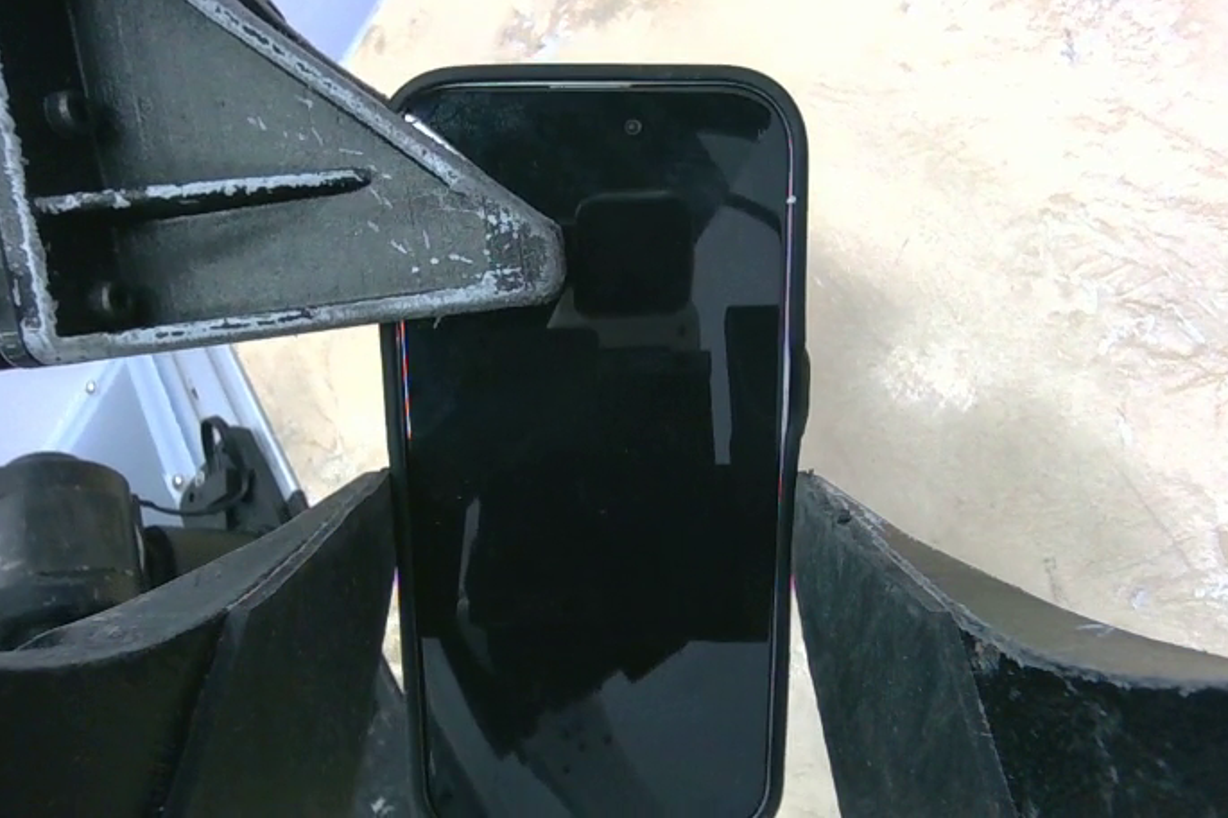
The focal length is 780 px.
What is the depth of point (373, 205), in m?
0.13
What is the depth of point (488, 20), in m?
0.41
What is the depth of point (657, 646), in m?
0.15
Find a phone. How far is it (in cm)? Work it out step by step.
Location: (596, 413)
Edge pixels: (391, 441), (798, 441)
Span in pixels = 798 - 391 = 407 px
Actual span ≈ 7.4 cm
Distance = focal length × actual span / span in pixels = 780 × 7.4 / 407 = 14.2 cm
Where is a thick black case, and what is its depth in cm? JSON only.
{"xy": [691, 74], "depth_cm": 13.3}
